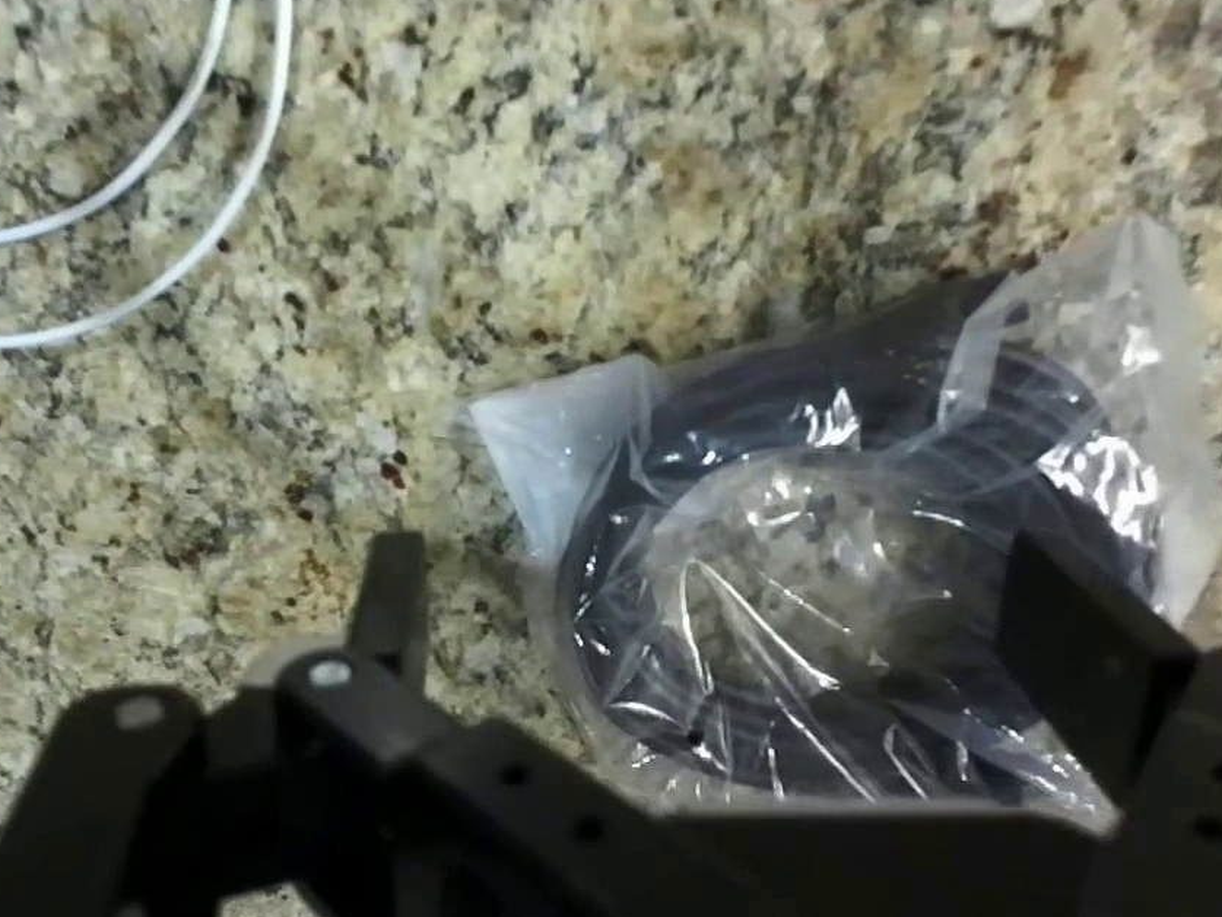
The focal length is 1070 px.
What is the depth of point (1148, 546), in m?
0.224
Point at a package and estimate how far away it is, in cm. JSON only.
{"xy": [778, 495], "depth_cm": 26.4}
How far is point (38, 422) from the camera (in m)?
0.276
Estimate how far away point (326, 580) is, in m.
0.289
